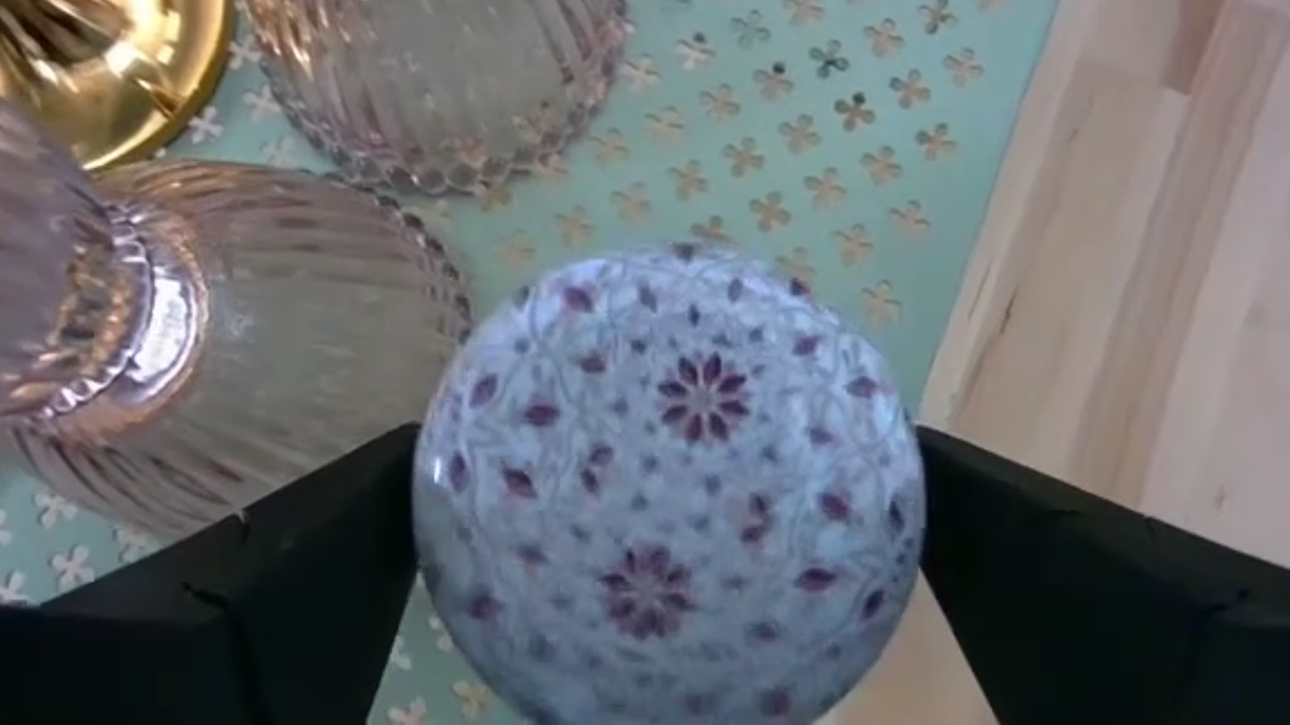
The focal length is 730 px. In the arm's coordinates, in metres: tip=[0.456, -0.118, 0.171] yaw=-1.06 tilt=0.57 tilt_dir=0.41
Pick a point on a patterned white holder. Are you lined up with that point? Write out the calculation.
Patterned white holder: pixel (668, 486)
Going straight down, the gripper lands at: (669, 456)
Error right in the image ≈ -0.004 m
Error up in the image ≈ -0.005 m
Image right, in the arm's axes = (cos(yaw), sin(yaw)) = (cos(-1.06), sin(-1.06)) = (0.489, -0.872)
Image up, in the arm's axes = (-sin(yaw), cos(yaw)) = (0.872, 0.489)
Move = error right × image right + error up × image up = -0.004 × (0.489, -0.872) + (-0.005) × (0.872, 0.489) = (-0.006, 0.001) m
Target = tip + move = (0.456, -0.118) + (-0.006, 0.001) = (0.450, -0.117) m
Distance to move = √((-0.006)² + 0.001²) = 0.006 m
Lined up (within 0.02 m)? 0.006 < 0.02, so yes
